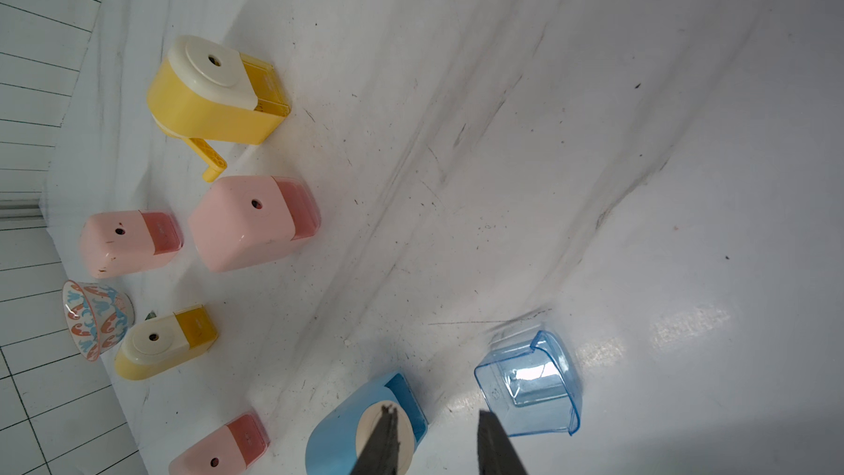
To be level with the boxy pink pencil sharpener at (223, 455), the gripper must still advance 0.16 m.
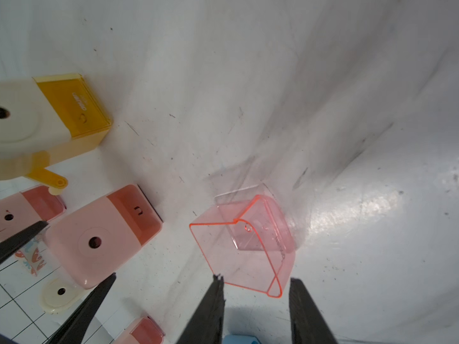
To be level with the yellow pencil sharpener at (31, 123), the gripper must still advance 0.08 m.
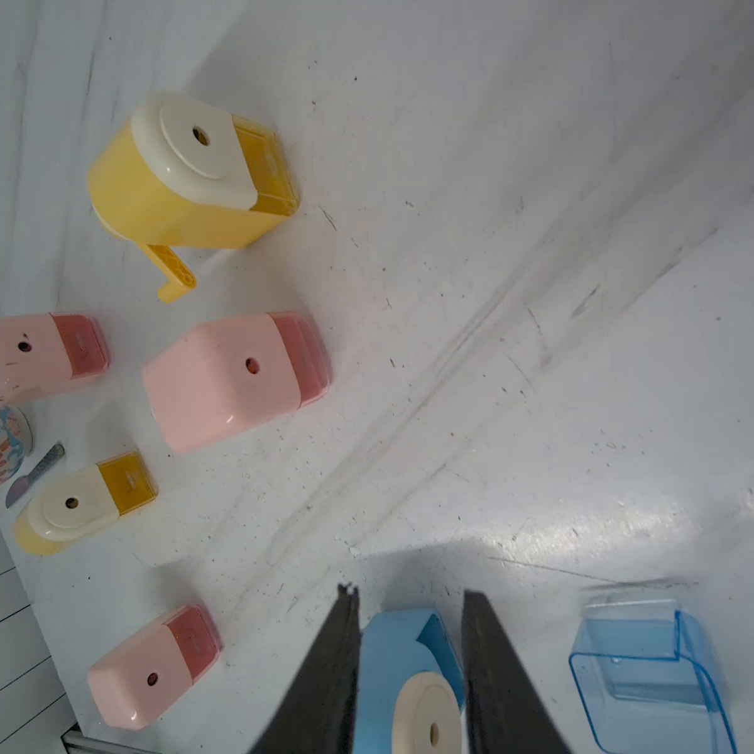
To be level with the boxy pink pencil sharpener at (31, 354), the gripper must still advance 0.24 m.
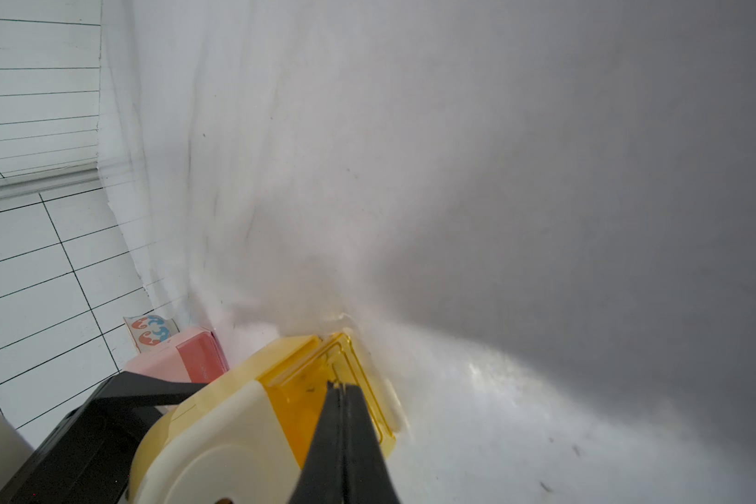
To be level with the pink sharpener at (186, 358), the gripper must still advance 0.15 m.
